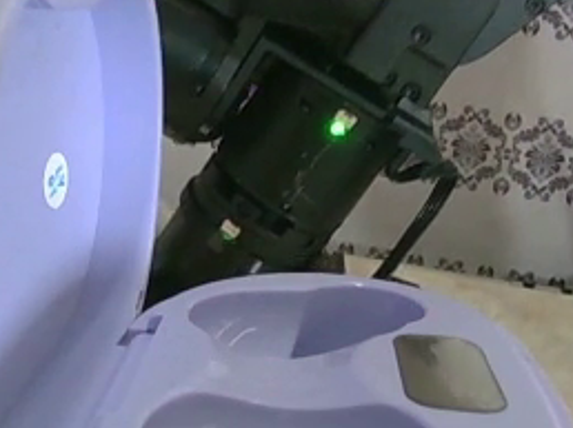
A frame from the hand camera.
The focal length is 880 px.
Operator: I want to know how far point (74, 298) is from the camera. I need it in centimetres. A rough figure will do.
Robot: 9 cm
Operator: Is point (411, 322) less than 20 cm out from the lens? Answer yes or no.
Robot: yes
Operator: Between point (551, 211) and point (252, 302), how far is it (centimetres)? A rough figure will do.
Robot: 65 cm
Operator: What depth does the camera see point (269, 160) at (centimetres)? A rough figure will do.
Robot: 31 cm
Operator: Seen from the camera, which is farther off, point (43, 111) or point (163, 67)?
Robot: point (163, 67)
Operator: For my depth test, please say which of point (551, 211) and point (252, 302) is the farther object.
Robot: point (551, 211)
